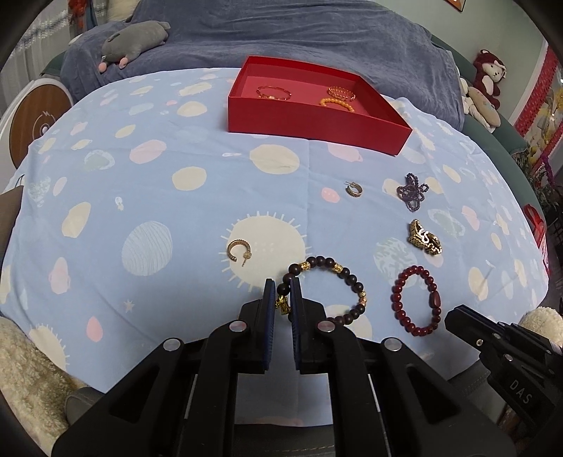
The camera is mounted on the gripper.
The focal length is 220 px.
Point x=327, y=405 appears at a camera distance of 0.106m.
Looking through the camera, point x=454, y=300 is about 0.161m away.
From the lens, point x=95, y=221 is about 0.150m away.
